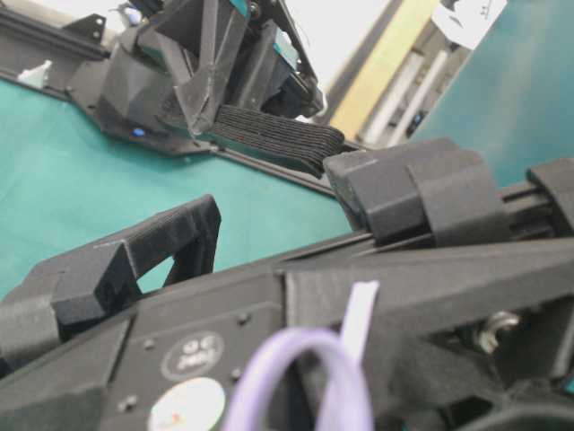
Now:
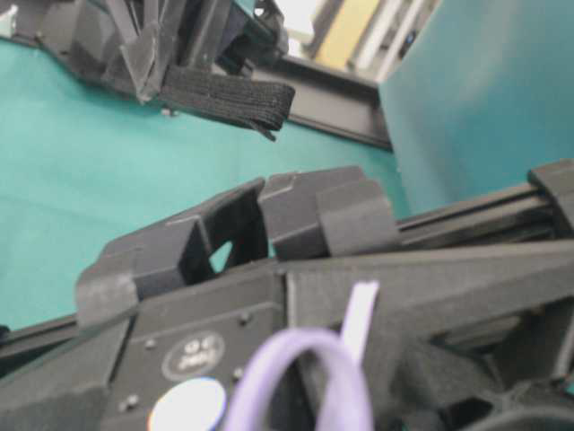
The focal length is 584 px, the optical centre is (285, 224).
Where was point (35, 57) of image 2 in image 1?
[63, 109]
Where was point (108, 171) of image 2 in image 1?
[125, 221]
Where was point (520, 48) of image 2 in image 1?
[529, 127]
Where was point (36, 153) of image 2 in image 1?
[56, 199]
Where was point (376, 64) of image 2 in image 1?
[383, 140]
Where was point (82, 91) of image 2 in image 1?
[104, 143]
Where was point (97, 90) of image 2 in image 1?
[119, 143]
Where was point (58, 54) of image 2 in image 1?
[86, 107]
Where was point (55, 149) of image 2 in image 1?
[75, 196]
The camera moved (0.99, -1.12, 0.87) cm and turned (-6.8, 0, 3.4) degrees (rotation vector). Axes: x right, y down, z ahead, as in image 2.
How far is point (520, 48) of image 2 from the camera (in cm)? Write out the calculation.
Same point in image 1: (529, 127)
Lens distortion: small
Without the rotation = (529, 127) rotated by (6.8, 0, -3.4) degrees = (528, 39)
Disparity in y = 39 - 48 = -9 px, too small to triangulate
Depth by eye ≈ 55.6 cm
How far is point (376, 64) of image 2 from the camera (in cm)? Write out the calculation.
Same point in image 1: (383, 140)
Lens distortion: small
Without the rotation = (383, 140) rotated by (6.8, 0, -3.4) degrees = (378, 62)
Disparity in x = 378 - 376 = 2 px, too small to triangulate
Depth by eye ≈ 243.1 cm
